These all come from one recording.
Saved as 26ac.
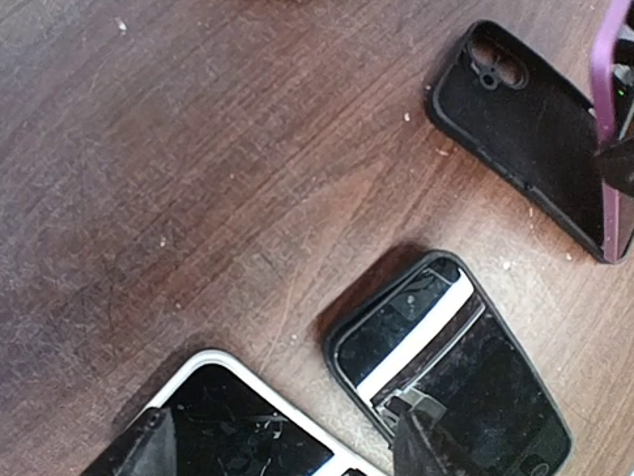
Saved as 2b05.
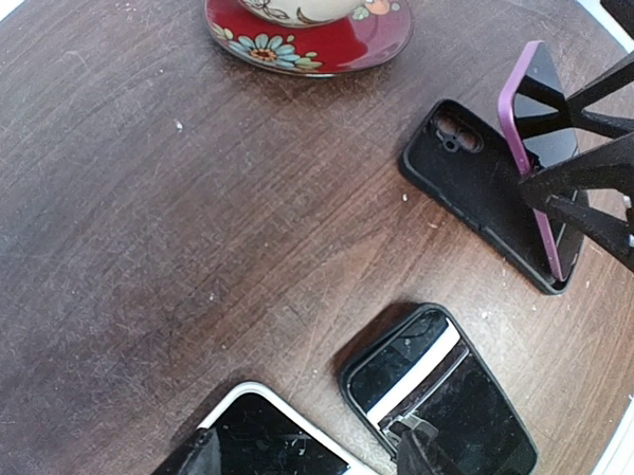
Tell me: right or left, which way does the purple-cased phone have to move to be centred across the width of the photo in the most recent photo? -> Left.
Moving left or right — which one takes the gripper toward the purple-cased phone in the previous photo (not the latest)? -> Right.
